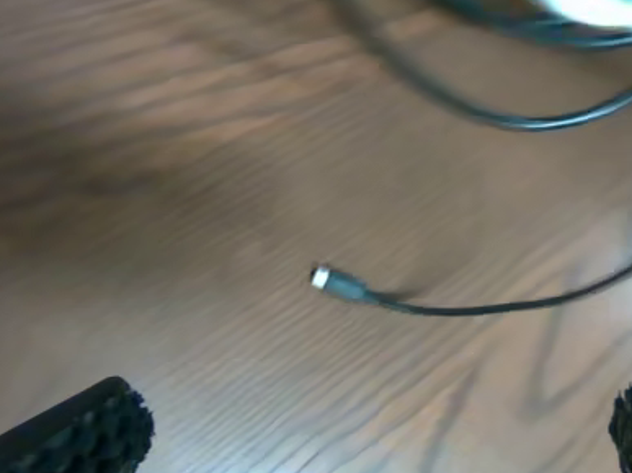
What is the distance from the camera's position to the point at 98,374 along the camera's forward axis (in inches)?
9.48

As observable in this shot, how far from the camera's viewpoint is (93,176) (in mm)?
258

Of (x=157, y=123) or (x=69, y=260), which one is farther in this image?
(x=157, y=123)

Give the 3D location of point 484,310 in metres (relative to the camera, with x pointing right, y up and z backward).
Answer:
(0.102, -0.045, -0.311)

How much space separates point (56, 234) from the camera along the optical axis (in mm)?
248

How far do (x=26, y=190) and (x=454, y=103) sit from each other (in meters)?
0.245

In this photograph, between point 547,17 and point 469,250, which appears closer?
point 469,250

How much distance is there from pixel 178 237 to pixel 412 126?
15.4 centimetres

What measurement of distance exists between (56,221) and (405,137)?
0.626ft

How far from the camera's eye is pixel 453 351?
0.299 metres

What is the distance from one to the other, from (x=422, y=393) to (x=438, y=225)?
9.8 cm

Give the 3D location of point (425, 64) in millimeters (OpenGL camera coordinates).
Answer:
(72, 112, -338)

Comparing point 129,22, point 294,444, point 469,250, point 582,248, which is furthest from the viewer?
point 582,248

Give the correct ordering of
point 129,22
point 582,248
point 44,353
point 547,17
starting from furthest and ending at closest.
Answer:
point 547,17 → point 582,248 → point 129,22 → point 44,353

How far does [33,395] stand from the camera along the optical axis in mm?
231

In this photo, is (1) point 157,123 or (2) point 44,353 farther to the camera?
(1) point 157,123

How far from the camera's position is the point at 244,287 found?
26.9 cm

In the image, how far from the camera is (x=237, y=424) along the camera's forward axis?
0.254 metres

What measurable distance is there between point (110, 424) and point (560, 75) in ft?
1.282

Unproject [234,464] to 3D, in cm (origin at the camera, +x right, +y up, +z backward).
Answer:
(-3.6, -10.4, -24.9)

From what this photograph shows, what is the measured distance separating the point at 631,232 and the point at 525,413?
0.549ft

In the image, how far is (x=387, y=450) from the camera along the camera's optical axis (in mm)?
273

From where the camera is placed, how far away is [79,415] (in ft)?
0.290
